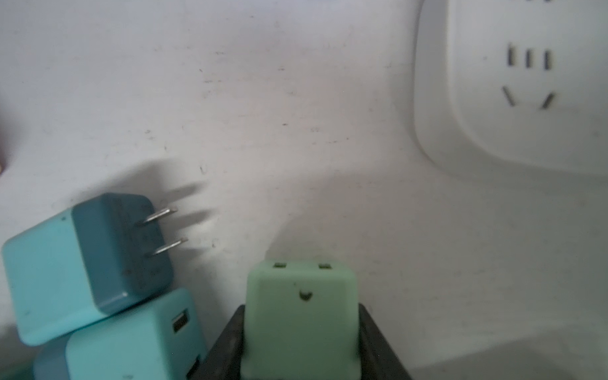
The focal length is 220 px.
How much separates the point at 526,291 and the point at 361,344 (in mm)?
83

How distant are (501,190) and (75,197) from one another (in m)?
0.200

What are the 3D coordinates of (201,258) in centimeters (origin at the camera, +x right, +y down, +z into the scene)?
(-4.8, 3.0, 10.4)

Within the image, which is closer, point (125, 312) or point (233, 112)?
point (125, 312)

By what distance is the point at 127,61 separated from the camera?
0.366 feet

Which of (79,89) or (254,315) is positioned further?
(79,89)

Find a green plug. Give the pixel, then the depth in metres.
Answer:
(299,339), 0.076 metres

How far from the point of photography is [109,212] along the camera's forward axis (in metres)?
0.083

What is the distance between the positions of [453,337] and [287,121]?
0.117m

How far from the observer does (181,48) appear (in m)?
0.112

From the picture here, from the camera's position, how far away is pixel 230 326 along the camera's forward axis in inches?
3.11

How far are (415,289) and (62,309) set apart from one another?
0.138 meters

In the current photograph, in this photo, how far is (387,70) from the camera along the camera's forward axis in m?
0.109

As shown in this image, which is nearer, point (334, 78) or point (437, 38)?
point (437, 38)

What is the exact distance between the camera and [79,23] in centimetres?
11.5

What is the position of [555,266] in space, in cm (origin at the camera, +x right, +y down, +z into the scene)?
(11.1, 3.1, 10.1)

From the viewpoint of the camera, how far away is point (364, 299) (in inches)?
4.01

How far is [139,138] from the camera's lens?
0.107m
